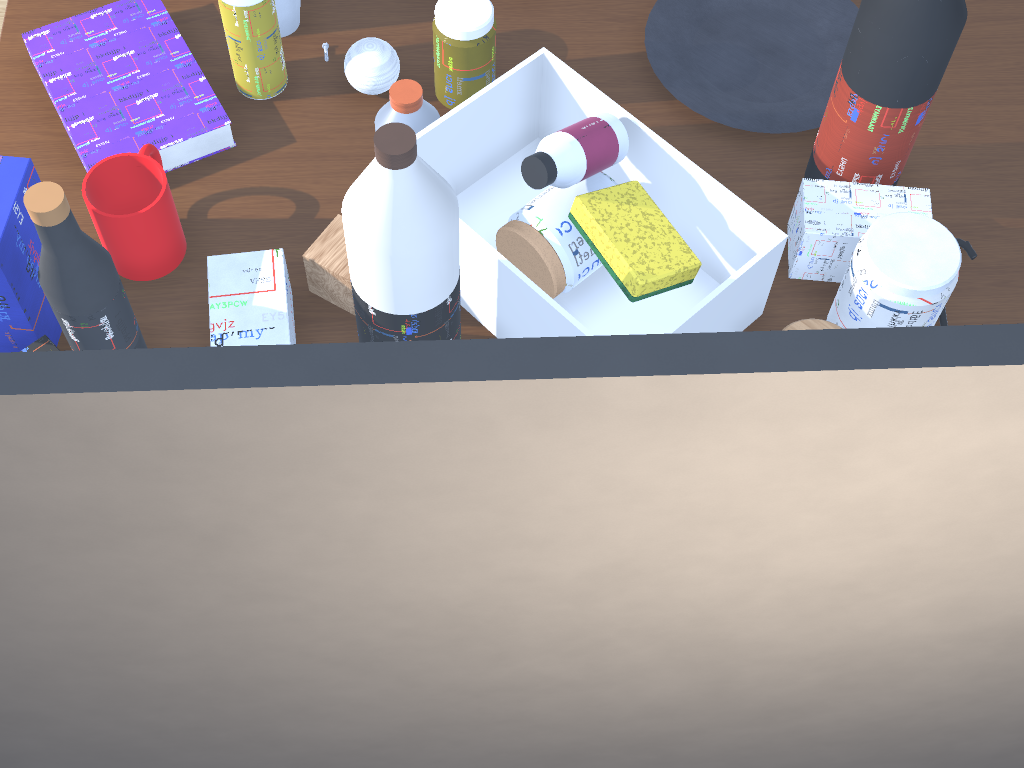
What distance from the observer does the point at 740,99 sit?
1.36 m

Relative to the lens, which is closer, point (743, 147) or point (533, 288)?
point (533, 288)

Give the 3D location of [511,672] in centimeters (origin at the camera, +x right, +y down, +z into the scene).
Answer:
(0.0, 18.3, 83.9)

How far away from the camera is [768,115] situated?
1346 millimetres

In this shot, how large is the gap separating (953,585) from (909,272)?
41.4 centimetres

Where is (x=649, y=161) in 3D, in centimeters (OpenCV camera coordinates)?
(12.6, -20.4, 121.1)

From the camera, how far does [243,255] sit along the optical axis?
116.7 centimetres

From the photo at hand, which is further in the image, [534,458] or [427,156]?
[427,156]

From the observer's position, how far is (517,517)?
2.104ft

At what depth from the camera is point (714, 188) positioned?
1160 mm

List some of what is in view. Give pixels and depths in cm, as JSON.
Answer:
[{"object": "sponge", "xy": [634, 240], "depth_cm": 112.9}]

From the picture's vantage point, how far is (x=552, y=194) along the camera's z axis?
3.909ft

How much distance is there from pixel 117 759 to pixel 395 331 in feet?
1.26

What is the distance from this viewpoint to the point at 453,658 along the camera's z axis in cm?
81.1

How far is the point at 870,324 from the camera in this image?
1.14 meters

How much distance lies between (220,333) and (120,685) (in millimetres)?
380

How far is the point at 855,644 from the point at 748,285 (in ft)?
1.32

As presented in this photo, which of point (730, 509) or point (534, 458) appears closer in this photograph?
point (534, 458)
